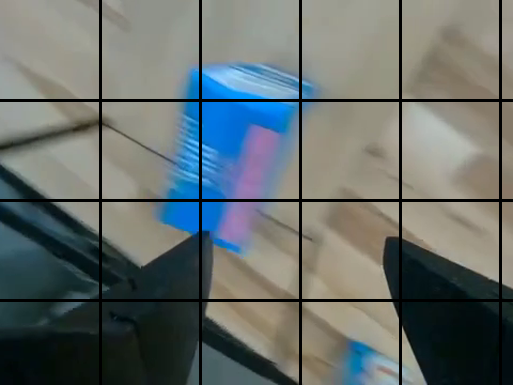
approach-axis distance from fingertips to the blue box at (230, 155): 1.8 inches.
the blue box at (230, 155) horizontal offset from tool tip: Left by 1.0 inches.
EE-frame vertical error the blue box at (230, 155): Up by 0.8 inches.
